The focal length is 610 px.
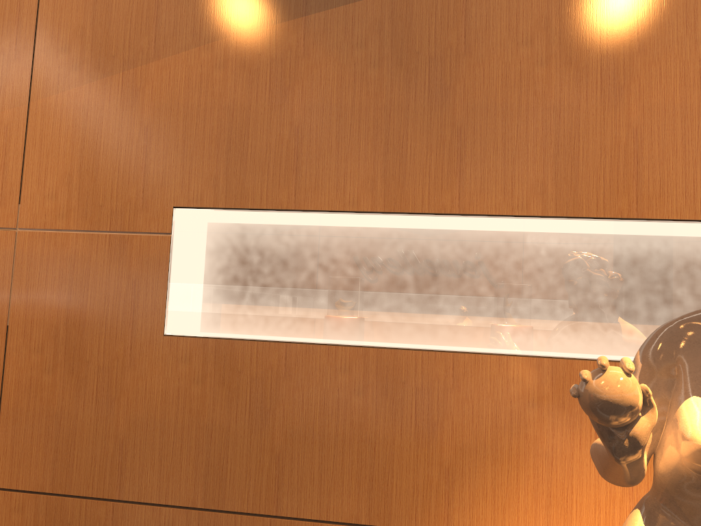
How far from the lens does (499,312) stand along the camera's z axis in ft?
5.79

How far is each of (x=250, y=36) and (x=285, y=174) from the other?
0.47 meters

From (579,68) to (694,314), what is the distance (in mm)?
904

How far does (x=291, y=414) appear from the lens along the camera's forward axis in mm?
1819

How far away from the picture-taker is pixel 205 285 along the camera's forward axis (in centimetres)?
190

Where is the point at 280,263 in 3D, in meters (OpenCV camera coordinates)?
(-0.22, 0.00, 1.87)

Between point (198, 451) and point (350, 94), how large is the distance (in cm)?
119

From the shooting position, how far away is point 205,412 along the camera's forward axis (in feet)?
6.09

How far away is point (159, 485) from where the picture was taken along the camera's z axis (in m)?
1.86

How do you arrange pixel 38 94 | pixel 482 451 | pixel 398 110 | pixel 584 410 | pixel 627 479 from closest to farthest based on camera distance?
pixel 584 410 → pixel 627 479 → pixel 482 451 → pixel 398 110 → pixel 38 94

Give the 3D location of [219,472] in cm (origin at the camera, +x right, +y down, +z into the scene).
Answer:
(-40, 63, 183)

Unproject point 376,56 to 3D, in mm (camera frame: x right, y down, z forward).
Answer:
(82, -639, 1879)

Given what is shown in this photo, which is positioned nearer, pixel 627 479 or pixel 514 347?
pixel 627 479

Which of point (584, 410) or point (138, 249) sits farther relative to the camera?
point (138, 249)

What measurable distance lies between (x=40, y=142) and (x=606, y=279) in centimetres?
184

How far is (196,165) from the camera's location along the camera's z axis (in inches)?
76.1

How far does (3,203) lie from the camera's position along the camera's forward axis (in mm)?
2014

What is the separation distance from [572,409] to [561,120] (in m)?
0.83

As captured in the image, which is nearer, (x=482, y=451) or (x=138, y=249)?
(x=482, y=451)

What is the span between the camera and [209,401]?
6.09ft

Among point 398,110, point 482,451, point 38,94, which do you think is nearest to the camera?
point 482,451

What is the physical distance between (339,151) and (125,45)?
0.81 metres

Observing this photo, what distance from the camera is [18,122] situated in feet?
6.68
